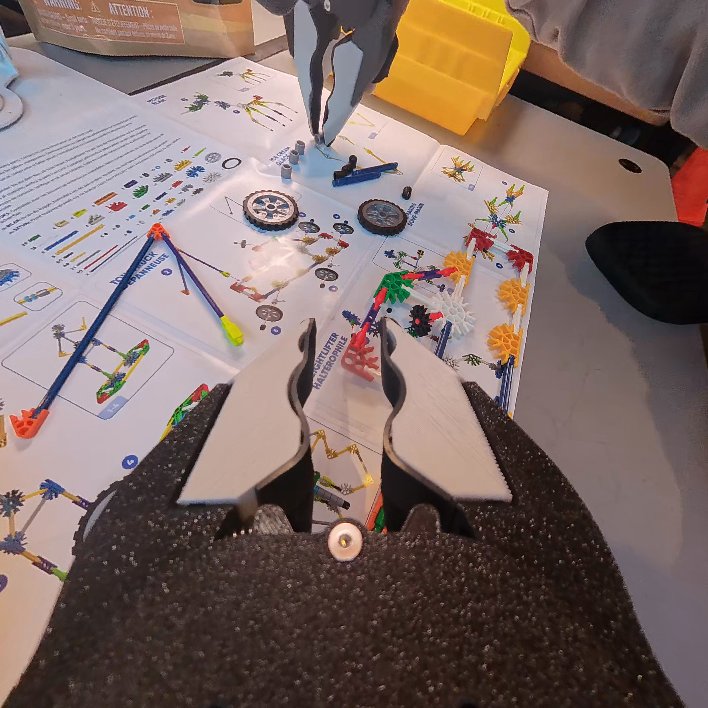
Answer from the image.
Check whether the spot at 704,245 lies at a greater depth than the spot at 544,333. Yes.
is the spot at 175,157 nearer to camera compared to the spot at 26,359 No.
Is the spot at 275,76 less than 30 inches from the camera? Yes.
Distance of the spot at 26,359 relative to the spot at 275,76? About 16.5 inches.
Report the point-to-point distance between the spot at 169,307 and the spot at 506,302. About 10.2 inches.
The spot at 506,302: how much farther than the spot at 169,307? About 2.3 inches.
